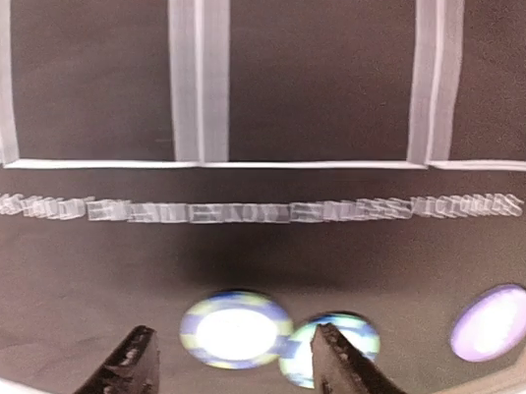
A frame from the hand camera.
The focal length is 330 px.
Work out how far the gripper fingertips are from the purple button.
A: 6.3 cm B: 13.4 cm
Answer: B
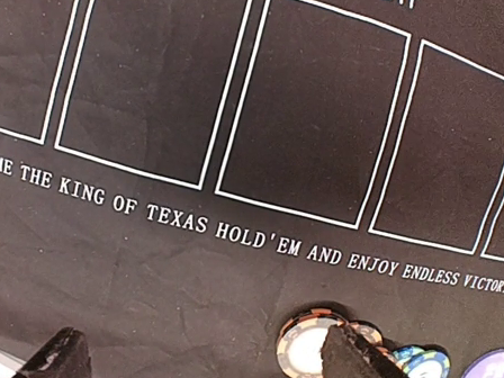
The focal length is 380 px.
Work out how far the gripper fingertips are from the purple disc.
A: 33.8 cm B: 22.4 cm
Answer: B
